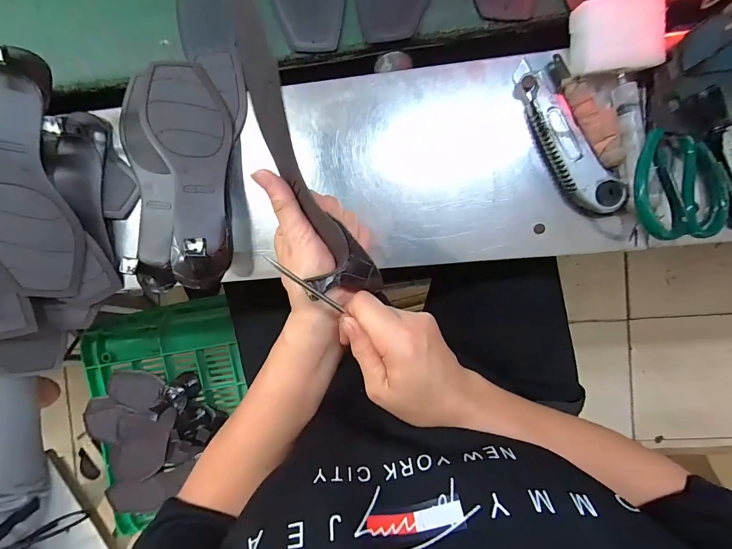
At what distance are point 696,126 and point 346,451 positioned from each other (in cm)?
41.2

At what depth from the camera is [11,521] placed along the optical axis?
551 mm

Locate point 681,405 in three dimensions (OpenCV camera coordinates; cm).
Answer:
(98.4, 40.8, 105.7)

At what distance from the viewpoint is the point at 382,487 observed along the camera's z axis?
0.20 meters

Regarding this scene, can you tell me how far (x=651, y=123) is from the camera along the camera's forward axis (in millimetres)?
313

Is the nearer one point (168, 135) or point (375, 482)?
point (375, 482)

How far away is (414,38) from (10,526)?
93.5 centimetres

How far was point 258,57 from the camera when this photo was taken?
36.3cm

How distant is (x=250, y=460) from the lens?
267mm

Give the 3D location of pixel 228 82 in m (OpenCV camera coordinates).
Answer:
(-0.144, -0.202, 0.355)

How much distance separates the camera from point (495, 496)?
0.18m

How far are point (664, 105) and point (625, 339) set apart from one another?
1.02m

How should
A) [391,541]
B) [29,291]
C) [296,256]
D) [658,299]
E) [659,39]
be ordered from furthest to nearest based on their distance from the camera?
[658,299], [29,291], [659,39], [296,256], [391,541]

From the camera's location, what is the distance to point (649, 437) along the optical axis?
107.5cm

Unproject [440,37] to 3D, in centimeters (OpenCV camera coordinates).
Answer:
(7.9, -25.2, 35.9)

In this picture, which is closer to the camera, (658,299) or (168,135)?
(168,135)

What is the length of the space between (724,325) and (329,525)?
4.630ft

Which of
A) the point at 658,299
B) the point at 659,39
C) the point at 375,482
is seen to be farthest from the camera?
the point at 658,299

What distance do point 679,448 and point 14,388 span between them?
164.9 cm

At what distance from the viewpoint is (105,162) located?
0.36 metres

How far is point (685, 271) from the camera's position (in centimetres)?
121.0

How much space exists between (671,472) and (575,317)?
98.9 cm

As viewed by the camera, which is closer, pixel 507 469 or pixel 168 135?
pixel 507 469
